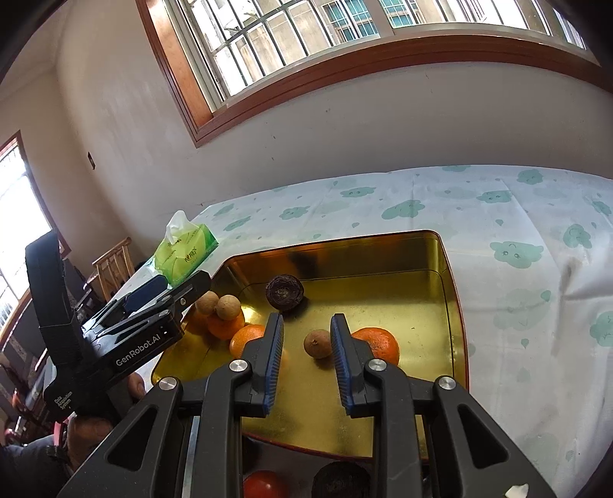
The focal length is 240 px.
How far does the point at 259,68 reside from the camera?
68.3cm

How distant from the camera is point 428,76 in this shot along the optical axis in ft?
1.125

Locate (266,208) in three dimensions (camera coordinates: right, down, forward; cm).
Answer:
(-8.9, -12.0, 52.3)

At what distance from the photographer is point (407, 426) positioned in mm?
48

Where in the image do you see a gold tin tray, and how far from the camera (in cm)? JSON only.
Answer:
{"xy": [383, 260], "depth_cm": 22.3}

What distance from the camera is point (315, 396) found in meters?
0.161

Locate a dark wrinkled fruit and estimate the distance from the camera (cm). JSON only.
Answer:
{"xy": [285, 292], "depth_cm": 23.5}

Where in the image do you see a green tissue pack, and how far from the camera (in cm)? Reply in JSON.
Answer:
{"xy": [184, 254], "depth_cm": 38.8}

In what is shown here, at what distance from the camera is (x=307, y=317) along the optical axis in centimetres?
22.8

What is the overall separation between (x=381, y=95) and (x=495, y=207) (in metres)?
0.372

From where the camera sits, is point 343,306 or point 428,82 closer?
point 343,306

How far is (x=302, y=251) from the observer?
246mm

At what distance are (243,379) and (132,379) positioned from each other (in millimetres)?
140

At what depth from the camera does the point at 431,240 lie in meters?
0.186

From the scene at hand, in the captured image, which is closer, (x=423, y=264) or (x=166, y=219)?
(x=423, y=264)

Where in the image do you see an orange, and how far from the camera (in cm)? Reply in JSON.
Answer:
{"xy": [377, 344], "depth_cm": 14.4}

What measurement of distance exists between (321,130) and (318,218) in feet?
1.087

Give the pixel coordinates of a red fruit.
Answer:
(264, 483)

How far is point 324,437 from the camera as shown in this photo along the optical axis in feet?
0.432

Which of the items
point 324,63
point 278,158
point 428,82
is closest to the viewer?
point 428,82

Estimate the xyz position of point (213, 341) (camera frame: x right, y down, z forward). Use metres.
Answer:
(-0.104, 0.091, 0.242)

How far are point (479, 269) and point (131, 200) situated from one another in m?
2.036
